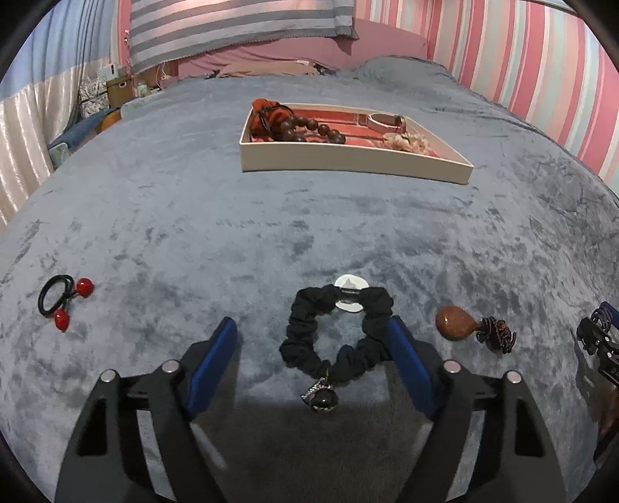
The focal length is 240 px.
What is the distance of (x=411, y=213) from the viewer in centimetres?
22.0

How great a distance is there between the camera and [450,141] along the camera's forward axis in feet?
1.482

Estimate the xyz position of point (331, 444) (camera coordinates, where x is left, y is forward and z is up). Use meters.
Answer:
(-0.010, 0.088, -0.093)

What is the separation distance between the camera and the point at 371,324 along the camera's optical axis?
12.4cm

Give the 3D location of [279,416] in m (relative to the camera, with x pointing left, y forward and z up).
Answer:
(0.015, 0.098, -0.080)

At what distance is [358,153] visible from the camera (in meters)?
0.253

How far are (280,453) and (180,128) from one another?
1.733 feet

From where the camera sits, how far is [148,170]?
0.258 meters

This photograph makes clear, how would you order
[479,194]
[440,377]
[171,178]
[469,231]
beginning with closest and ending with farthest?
[440,377] < [469,231] < [171,178] < [479,194]

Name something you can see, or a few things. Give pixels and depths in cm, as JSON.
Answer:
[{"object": "cream jewelry tray", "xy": [347, 162], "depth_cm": 26.1}, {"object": "black scrunchie", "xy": [336, 332], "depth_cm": 13.1}, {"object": "dark tassel", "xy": [496, 334], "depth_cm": 12.2}]

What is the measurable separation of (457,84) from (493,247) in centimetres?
157.6

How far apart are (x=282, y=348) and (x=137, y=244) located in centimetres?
15.5

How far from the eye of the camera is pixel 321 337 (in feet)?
0.422

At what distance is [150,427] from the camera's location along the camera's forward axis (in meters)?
0.080

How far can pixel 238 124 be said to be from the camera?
15.30 inches

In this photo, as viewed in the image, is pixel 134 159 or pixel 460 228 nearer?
pixel 460 228

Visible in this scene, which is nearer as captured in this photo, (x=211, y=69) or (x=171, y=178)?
(x=171, y=178)
